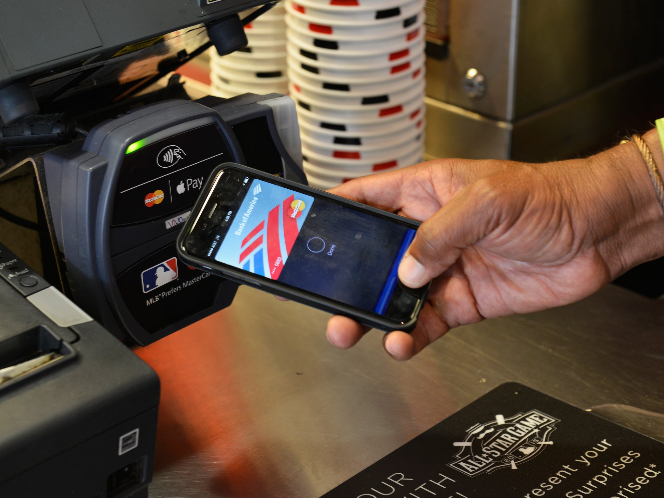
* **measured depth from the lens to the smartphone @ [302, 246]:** 21.9 in.
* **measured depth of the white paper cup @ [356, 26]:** 27.3 in.
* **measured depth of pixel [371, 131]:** 28.9 in.
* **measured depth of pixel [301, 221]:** 22.1 in.
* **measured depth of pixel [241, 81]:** 31.8 in.
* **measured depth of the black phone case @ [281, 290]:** 21.1 in.
